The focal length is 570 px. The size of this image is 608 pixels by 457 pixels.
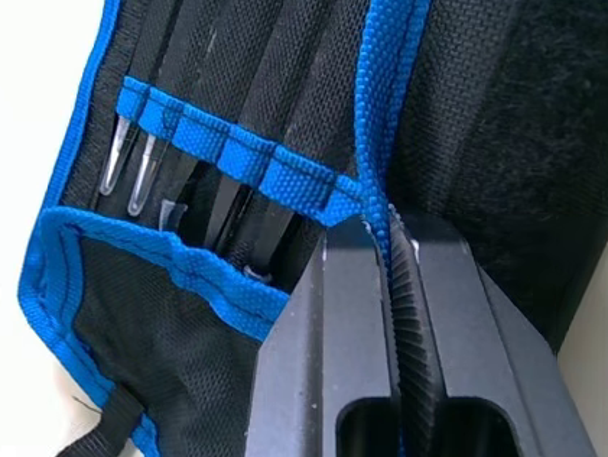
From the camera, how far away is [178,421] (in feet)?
0.492

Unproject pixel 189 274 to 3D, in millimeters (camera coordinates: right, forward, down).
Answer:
(-28, 140, 11)

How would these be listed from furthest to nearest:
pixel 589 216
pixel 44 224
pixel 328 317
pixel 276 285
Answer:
pixel 44 224 → pixel 276 285 → pixel 589 216 → pixel 328 317

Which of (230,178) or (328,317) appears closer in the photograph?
(328,317)

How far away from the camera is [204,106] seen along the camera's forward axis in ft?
0.463

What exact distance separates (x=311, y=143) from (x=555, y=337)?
0.058 metres

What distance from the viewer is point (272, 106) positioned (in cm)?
12.3

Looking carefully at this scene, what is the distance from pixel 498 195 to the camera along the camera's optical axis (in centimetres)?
9.2

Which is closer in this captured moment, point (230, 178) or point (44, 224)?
point (230, 178)

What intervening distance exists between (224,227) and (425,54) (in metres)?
0.062

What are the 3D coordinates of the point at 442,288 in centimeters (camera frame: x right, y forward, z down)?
(1.7, 7.0, 0.7)

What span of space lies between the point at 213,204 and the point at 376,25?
61 millimetres

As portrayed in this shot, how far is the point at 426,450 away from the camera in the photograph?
0.064m

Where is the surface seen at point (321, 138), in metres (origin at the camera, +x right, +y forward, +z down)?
(0.004, 0.113, -0.018)

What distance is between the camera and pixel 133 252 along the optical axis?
0.158 metres

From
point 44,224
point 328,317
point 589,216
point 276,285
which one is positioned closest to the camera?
point 328,317

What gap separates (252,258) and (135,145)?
0.062 metres

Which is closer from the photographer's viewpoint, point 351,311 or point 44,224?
point 351,311

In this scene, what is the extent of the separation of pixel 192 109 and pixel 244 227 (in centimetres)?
3.8

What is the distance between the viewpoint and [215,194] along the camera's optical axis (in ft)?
0.446

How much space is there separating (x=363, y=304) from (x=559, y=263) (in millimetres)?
44

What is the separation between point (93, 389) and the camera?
18.3 cm

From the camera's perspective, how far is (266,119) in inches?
4.86
